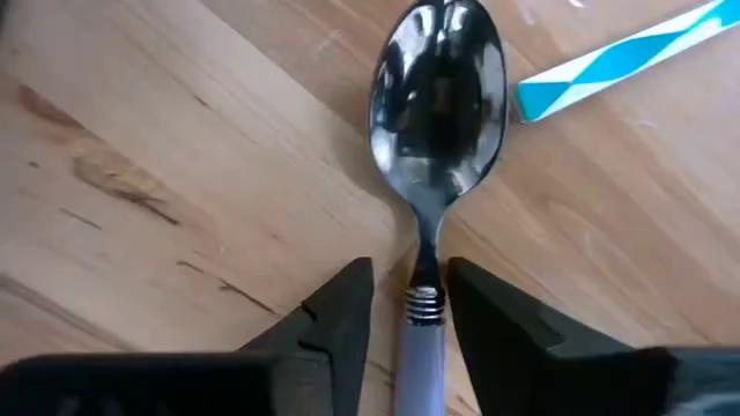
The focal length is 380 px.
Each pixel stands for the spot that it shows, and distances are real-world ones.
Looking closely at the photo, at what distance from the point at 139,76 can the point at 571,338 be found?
0.111 metres

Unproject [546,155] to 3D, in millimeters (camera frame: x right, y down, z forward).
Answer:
(46, -15, 102)

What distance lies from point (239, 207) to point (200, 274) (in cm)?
2.2

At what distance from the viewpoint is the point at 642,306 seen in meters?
0.112

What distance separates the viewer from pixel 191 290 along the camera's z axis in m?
0.104

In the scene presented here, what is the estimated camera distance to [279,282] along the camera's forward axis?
0.344 feet

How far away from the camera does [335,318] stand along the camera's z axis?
0.222ft

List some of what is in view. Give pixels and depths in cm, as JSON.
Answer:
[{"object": "lavender-handled spoon", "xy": [437, 93], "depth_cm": 8.5}]

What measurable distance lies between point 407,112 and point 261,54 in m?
0.040

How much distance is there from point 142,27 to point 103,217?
5.0 cm

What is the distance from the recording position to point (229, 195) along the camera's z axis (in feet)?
0.327

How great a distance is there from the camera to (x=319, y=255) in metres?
0.104

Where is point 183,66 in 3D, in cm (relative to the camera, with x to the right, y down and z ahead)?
(-4.8, -3.6, 9.3)

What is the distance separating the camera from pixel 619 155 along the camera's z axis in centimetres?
10.3

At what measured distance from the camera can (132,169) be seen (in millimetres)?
97
